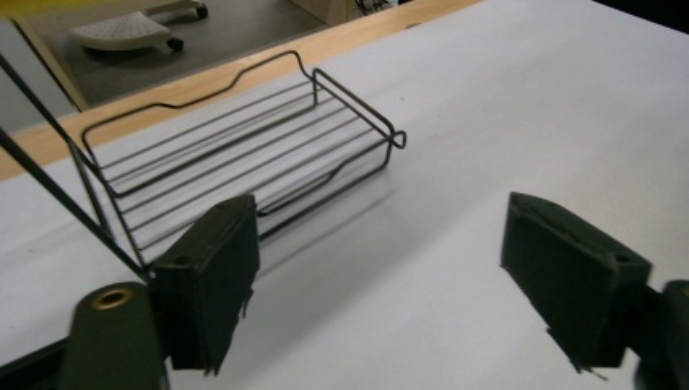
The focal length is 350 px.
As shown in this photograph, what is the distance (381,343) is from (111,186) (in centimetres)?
24.9

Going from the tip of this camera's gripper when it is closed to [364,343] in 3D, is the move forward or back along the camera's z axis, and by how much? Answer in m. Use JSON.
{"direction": "forward", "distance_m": 0.100}

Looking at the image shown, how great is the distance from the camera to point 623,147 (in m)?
0.328

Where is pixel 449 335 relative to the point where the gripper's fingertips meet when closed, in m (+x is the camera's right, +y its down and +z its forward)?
(0.055, 0.079, 0.104)

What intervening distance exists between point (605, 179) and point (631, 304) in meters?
0.297

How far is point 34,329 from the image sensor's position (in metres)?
0.216

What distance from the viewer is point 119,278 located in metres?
0.238

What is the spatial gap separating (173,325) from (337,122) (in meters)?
0.296

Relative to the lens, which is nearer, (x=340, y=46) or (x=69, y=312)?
(x=69, y=312)

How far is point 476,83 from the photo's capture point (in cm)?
39.3

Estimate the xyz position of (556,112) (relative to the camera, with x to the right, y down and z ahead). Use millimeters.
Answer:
(218, -85, 361)

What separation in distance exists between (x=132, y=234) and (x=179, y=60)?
5.085ft

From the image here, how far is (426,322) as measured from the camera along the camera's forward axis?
22.2 cm

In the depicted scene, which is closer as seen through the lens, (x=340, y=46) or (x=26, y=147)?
(x=26, y=147)

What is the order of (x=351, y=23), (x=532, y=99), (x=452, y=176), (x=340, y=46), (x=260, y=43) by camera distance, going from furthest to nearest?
(x=260, y=43), (x=351, y=23), (x=340, y=46), (x=532, y=99), (x=452, y=176)

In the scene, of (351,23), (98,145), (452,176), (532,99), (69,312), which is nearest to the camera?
(69,312)

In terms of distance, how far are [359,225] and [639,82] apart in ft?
1.247

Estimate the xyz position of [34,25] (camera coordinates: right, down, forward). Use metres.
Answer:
(-0.901, -0.494, 1.019)

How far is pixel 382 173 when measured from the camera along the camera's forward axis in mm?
304

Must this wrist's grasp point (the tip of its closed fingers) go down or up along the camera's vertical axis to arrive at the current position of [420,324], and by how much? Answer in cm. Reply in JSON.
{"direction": "down", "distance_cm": 7.4}

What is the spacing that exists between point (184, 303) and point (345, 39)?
482 millimetres

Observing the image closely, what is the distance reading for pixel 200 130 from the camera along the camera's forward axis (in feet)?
1.106

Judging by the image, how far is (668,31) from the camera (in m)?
0.474

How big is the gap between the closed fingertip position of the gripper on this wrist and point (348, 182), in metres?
0.184

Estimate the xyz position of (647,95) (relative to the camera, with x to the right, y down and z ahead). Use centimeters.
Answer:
(33.0, -10.9, 38.2)

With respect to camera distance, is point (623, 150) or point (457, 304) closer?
point (457, 304)

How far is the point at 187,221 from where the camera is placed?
0.269m
